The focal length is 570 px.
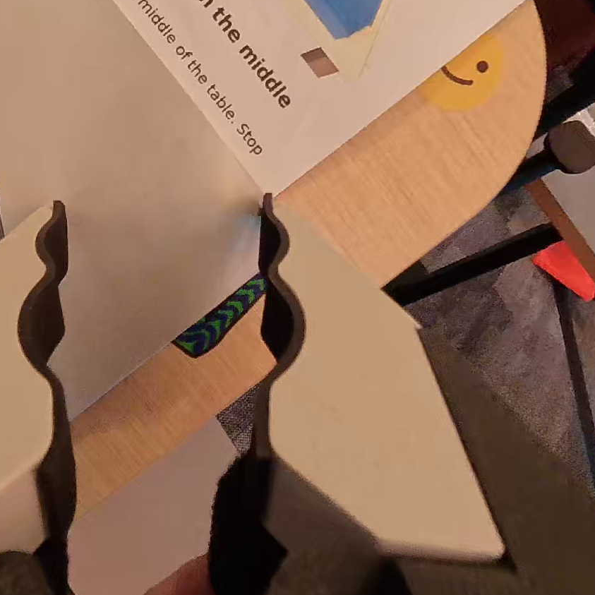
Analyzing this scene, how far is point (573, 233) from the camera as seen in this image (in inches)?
52.69

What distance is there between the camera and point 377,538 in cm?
6.8

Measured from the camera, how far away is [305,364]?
0.089 m

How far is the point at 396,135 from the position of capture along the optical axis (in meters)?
0.162

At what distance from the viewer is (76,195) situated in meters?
0.141

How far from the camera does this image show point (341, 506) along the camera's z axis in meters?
0.070

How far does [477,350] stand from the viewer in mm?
2321

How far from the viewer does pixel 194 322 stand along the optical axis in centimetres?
15.3

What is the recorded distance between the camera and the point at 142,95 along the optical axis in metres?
0.142
